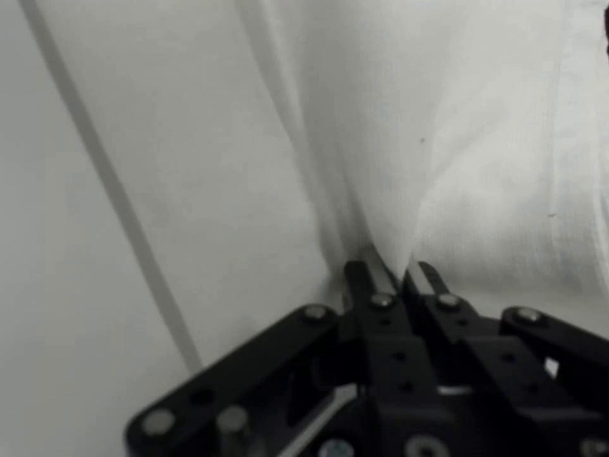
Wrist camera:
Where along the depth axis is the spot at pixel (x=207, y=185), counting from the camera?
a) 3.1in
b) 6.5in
b
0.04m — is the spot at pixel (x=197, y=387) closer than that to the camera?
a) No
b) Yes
a
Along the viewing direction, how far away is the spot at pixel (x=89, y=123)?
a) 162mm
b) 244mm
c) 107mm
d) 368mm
a
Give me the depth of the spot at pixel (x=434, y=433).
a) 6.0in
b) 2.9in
b
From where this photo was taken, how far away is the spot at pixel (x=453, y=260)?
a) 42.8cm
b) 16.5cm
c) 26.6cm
b
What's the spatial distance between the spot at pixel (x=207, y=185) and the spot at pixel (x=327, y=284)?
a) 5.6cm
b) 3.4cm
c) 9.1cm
a
